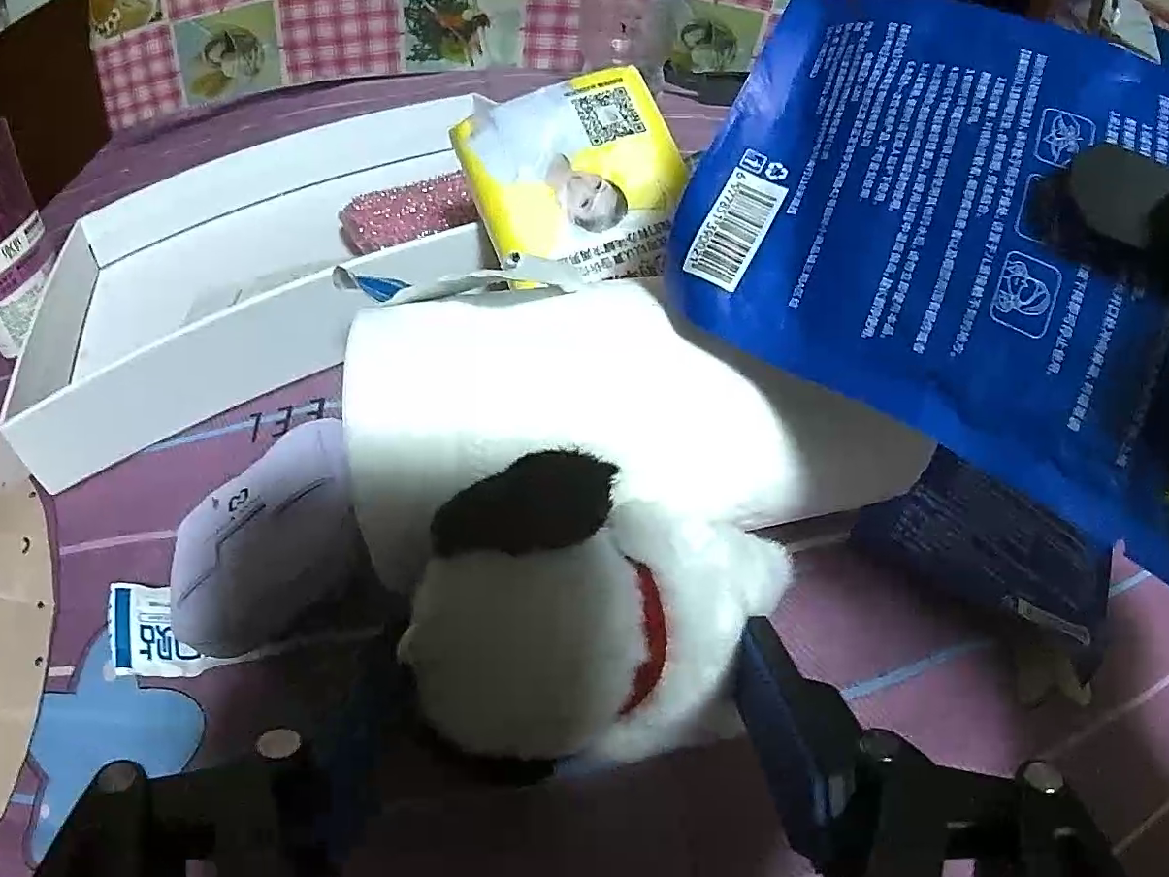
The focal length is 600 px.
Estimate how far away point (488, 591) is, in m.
0.101
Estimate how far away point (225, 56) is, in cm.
42.5
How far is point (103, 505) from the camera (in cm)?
16.3
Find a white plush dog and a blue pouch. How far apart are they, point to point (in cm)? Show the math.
White plush dog: pixel (577, 620), depth ≈ 10.1 cm
Blue pouch: pixel (853, 231), depth ≈ 10.1 cm
Gap across the image ≈ 9.1 cm
Depth gap = 10.1 - 10.1 = 0.0 cm
Distance = √(gap across the image² + depth gap²) = √(9.1² + 0.0²) = 9.1 cm
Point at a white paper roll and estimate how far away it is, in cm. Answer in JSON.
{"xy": [454, 388], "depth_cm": 11.6}
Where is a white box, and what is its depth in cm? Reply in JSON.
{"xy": [125, 362], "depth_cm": 15.3}
